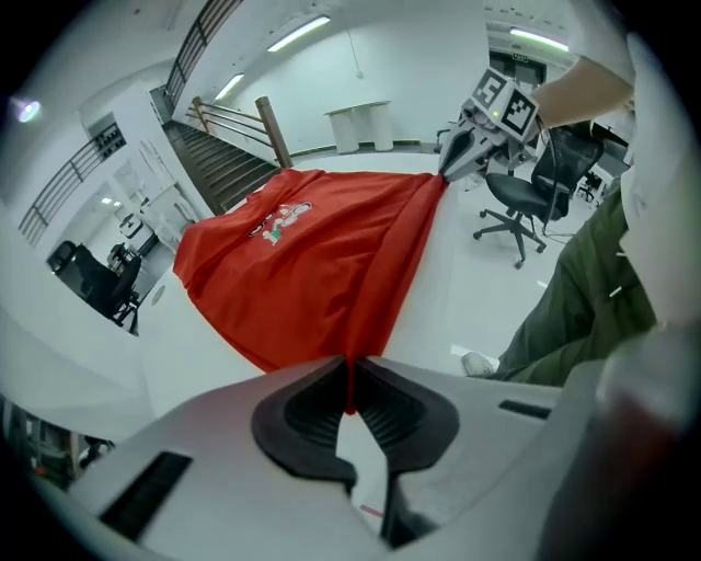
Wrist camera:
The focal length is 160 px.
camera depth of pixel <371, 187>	28.3 centimeters.
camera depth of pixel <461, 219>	131.1 centimeters.
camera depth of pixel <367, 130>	238.3 centimeters.
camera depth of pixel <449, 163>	22.2 centimeters.
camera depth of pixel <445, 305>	14.5 centimeters.
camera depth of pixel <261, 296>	19.2 centimeters.
